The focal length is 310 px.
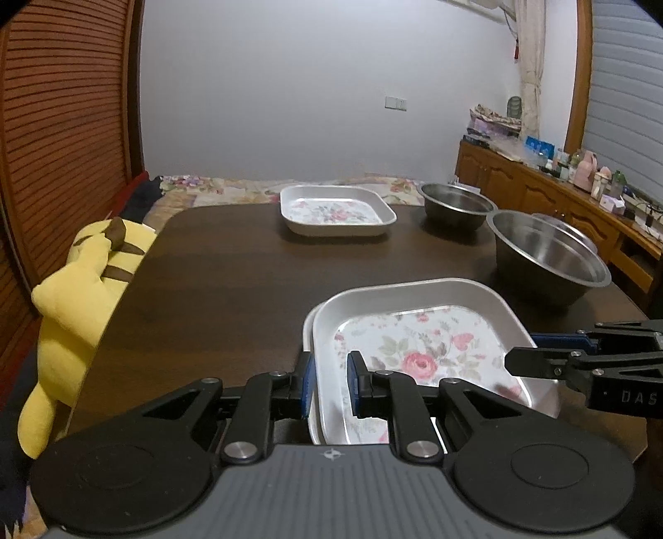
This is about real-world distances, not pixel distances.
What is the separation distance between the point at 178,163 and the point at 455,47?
7.474ft

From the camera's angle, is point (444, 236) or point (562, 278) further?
point (444, 236)

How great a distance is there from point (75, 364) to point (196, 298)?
10.04 inches

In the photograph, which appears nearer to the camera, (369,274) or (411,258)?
(369,274)

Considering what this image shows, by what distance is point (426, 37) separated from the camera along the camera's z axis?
1638 millimetres

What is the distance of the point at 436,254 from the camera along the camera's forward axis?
1.185 ft

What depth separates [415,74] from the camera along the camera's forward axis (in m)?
1.81

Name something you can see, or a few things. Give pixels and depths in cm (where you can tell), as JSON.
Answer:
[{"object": "smaller steel bowl", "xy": [456, 205]}, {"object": "desk", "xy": [232, 273], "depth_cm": 29.5}, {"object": "floral plate", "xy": [419, 344], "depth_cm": 20.0}]

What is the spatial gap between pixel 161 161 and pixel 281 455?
2421mm

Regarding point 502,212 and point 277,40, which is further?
point 277,40

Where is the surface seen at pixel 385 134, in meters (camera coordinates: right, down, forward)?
(0.377, -1.135, 2.077)

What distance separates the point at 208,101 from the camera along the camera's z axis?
1.71 meters

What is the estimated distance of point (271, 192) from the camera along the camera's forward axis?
1292mm

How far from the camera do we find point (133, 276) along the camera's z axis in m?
0.28

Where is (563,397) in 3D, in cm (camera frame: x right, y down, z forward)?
(19.0, 9.1, 19.2)

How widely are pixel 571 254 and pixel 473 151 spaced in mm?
2088

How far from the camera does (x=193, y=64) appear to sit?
1.52m

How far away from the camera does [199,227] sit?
37.8 cm
